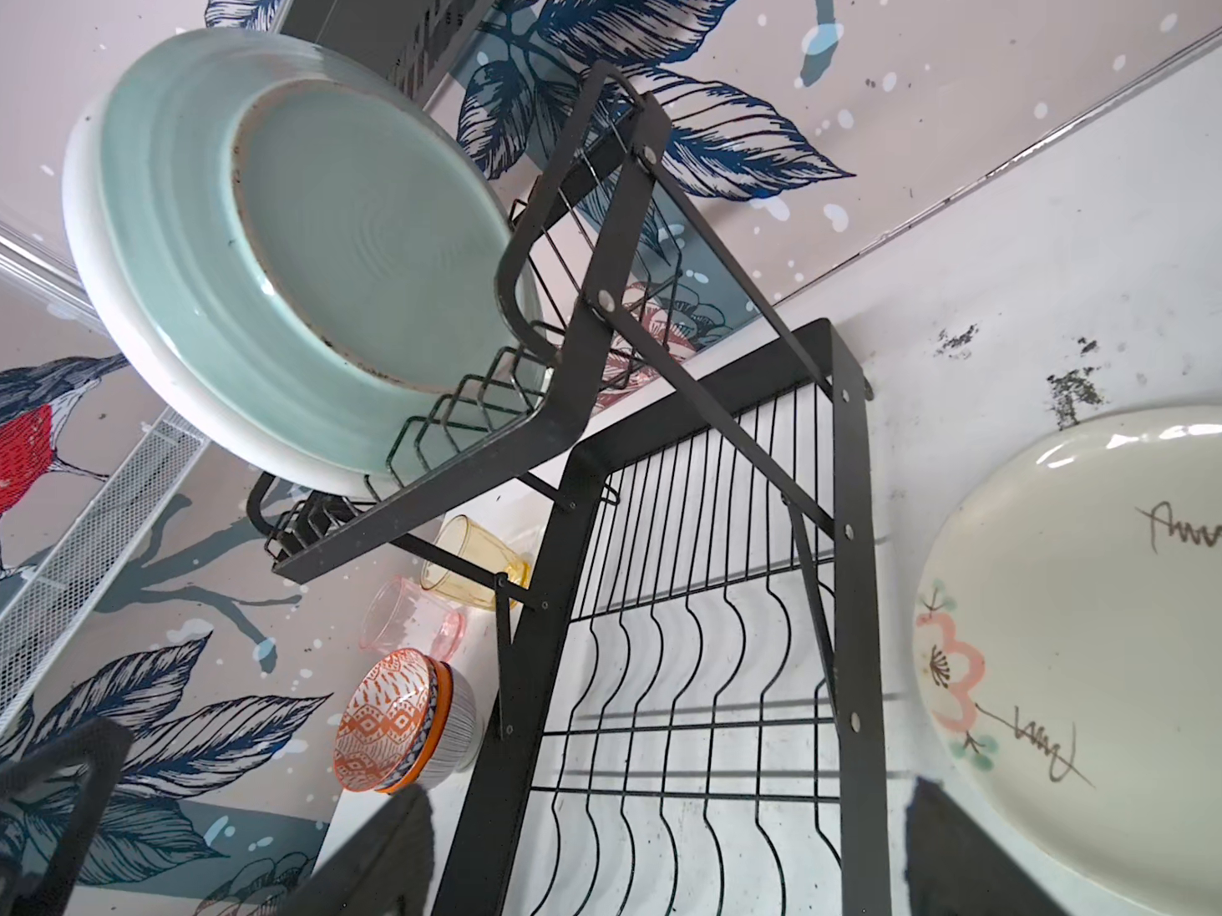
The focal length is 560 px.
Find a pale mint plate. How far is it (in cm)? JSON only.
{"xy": [289, 230], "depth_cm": 22.0}
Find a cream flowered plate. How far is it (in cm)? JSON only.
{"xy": [1197, 592], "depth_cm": 24.0}
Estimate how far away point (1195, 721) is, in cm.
22.5
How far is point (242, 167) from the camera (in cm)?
20.9
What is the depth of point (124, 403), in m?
0.697
